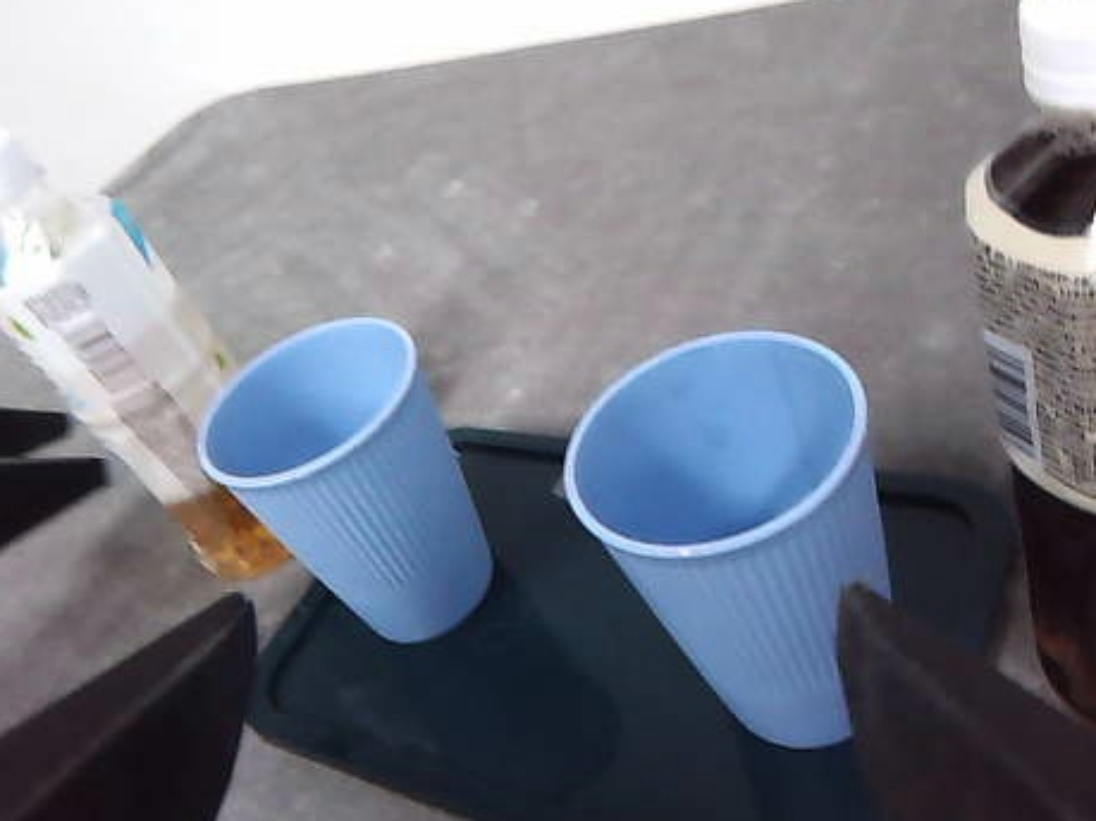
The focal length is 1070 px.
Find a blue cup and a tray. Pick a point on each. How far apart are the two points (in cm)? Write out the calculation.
Blue cup: at (719, 476), depth ~ 33.7 cm
Tray: at (555, 721), depth ~ 36.4 cm
Offset across the image ~ 10.0 cm
Depth offset = 36.4 - 33.7 = 2.7 cm
Distance = sqrt(offset across the image**2 + depth offset**2) = sqrt(10.0**2 + 2.7**2) = 10.4 cm
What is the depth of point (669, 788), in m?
0.330
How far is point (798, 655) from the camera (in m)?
0.289
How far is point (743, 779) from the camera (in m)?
0.324
